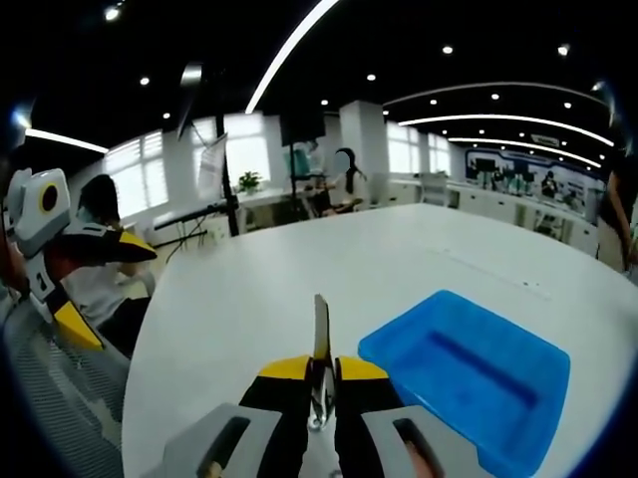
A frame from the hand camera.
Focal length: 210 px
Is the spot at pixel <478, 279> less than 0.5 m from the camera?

Yep.

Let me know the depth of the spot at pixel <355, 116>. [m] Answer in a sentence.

Along the camera's viewing axis, the spot at pixel <355, 116> is 3.60 m out.

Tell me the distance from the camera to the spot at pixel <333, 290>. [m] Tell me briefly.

The depth of the spot at pixel <333, 290> is 0.31 m.

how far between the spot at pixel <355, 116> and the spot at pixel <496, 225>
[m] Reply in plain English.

Straight-line distance, the spot at pixel <355, 116> to the spot at pixel <496, 225>: 4.08 m.

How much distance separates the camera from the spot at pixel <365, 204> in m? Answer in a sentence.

From where the picture was taken, the spot at pixel <365, 204> is about 2.13 m away.

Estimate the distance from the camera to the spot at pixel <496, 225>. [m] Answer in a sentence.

The picture puts the spot at pixel <496, 225> at a depth of 0.59 m.

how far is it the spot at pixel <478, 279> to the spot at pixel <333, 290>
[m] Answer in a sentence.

From the spot at pixel <478, 279> to the spot at pixel <333, 290> it is 0.25 m.

